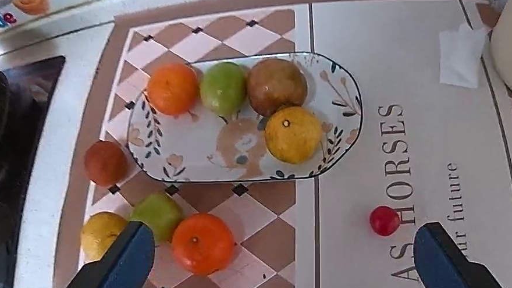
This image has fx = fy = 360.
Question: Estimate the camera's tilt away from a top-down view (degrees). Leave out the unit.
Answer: 27

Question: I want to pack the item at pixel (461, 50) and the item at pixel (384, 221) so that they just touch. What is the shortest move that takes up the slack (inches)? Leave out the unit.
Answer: 7

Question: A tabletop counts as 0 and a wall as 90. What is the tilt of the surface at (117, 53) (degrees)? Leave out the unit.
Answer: 0

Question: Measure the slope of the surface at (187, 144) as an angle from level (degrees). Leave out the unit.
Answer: 1

